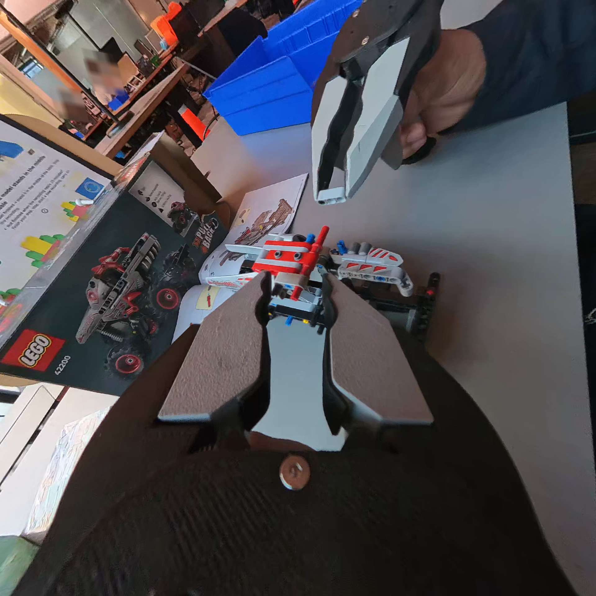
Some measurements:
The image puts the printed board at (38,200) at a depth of 343 millimeters.
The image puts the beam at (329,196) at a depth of 179 millimeters.
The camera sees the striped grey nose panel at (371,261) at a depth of 159 millimeters.
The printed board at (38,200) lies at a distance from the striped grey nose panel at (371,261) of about 456 millimeters.
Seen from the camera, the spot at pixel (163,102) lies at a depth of 1682 millimeters.
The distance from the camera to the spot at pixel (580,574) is 110 millimeters.
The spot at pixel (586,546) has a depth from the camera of 113 millimeters.
